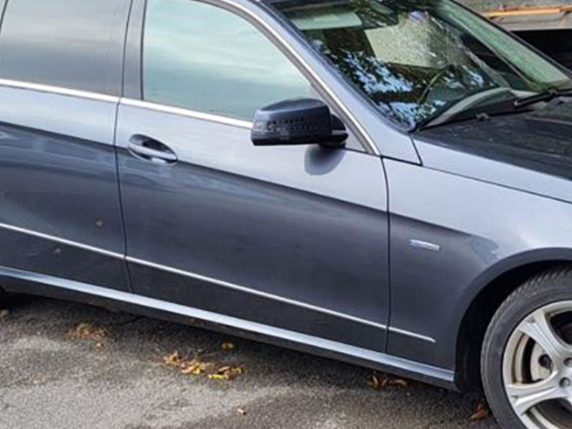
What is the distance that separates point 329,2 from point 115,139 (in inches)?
41.8

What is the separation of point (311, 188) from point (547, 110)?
3.47 feet

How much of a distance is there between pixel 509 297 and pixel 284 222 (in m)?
0.95

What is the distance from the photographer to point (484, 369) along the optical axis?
12.8 feet

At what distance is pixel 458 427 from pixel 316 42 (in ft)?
5.24

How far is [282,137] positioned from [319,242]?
0.42m

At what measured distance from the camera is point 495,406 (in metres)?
3.91

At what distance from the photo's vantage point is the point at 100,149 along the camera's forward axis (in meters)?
4.86

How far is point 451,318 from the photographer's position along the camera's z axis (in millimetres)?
3924

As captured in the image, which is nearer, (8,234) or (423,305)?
(423,305)

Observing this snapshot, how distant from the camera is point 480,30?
520 cm

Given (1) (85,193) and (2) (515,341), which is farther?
(1) (85,193)

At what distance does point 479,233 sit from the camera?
12.5ft

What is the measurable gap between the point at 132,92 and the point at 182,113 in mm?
314

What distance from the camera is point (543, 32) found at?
10239 millimetres

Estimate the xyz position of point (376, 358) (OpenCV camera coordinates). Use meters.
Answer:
(0.34, 0.54, 4.18)

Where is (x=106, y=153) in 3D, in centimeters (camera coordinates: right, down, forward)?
(-75, -25, 483)

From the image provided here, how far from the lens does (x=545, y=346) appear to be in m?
3.74

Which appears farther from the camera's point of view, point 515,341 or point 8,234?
point 8,234

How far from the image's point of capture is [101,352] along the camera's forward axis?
5.28 metres

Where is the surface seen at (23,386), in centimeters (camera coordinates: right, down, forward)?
(-112, 75, 491)
